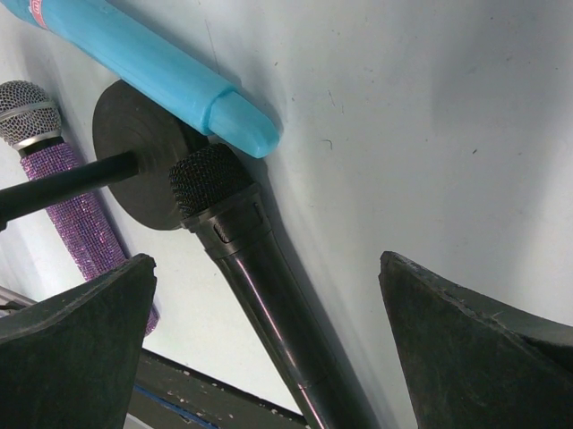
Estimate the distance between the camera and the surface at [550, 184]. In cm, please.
15.6 cm.
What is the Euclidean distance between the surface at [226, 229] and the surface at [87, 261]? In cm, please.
19.0 cm.
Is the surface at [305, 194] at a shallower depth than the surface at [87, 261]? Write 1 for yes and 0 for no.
1
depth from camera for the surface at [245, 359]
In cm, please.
30.9 cm.
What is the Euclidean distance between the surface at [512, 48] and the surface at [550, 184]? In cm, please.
5.5 cm.
